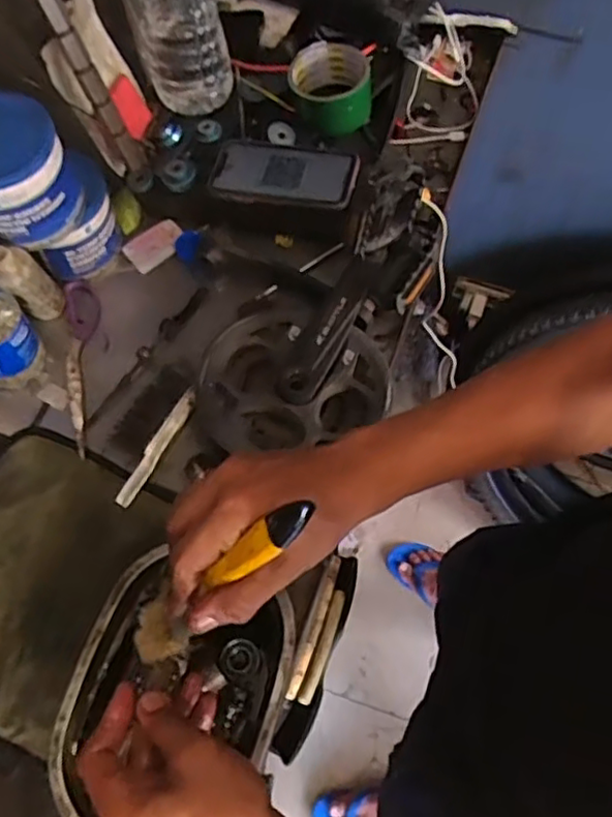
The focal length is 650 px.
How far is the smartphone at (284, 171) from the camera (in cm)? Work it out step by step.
Edges: (215, 167), (355, 186)
True span across the view ≈ 15.0 cm
Span in pixels = √((355 − 215)² + (186 − 167)²) = 141 px
Distance = focal length × true span / span in pixels = 650 × 15.0 / 141 = 69.1 cm
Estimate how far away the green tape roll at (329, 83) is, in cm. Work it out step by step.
Edges: (329, 42), (329, 137)
True span across the view ≈ 10.4 cm
Span in pixels = 137 − 42 = 95 px
Distance = focal length × true span / span in pixels = 650 × 10.4 / 95 = 71.2 cm
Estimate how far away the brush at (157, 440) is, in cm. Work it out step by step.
Edges: (195, 388), (119, 507)
True span across the view ≈ 13.3 cm
Span in pixels = √((195 − 119)² + (507 − 388)²) = 141 px
Distance = focal length × true span / span in pixels = 650 × 13.3 / 141 = 61.3 cm
